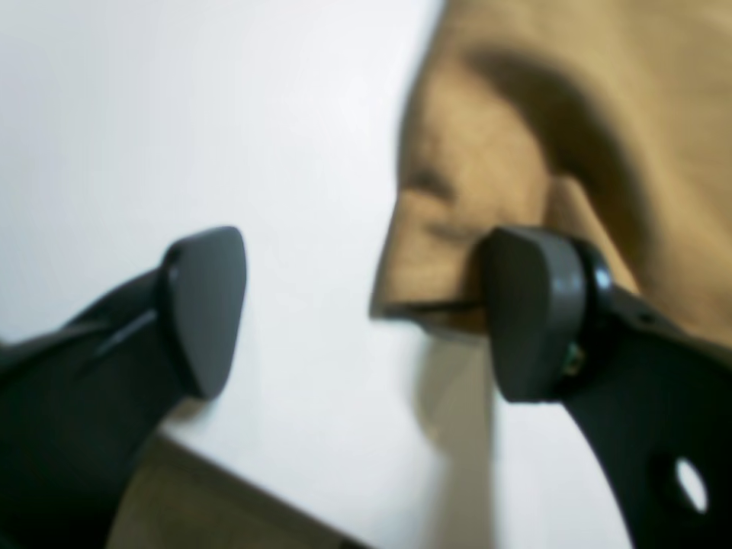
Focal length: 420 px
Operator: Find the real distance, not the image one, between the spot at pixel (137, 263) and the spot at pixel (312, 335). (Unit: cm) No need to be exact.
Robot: 5
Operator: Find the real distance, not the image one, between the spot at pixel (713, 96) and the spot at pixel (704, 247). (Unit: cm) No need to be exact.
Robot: 5
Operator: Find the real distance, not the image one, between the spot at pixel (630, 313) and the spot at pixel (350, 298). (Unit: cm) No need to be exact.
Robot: 7
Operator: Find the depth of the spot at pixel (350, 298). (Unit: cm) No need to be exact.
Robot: 12
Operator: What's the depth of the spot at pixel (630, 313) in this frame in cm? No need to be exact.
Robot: 7
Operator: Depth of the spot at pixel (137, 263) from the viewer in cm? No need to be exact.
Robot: 12
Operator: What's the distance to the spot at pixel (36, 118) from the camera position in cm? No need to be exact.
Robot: 12
